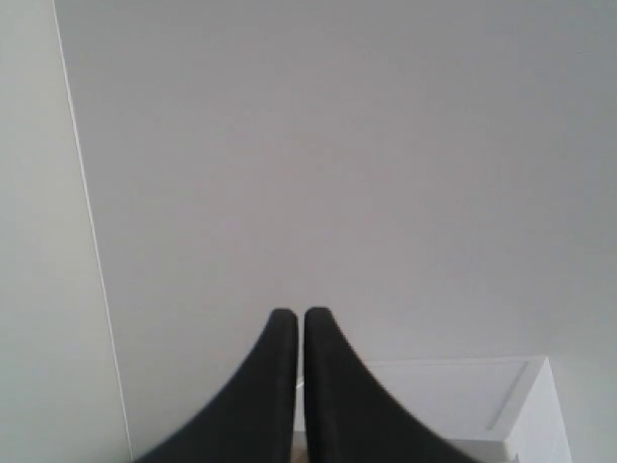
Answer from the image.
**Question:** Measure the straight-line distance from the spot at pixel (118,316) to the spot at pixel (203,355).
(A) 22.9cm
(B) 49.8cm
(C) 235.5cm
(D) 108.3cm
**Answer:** (A)

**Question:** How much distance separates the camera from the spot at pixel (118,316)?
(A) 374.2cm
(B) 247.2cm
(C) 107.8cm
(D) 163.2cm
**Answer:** (C)

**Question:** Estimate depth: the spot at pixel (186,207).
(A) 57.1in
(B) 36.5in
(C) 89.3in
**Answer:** (B)

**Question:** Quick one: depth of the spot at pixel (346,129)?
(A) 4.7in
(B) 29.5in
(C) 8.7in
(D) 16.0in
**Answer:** (B)

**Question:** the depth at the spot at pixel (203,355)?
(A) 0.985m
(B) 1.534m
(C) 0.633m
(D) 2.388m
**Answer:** (A)

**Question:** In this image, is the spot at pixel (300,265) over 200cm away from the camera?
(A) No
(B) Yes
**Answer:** (A)

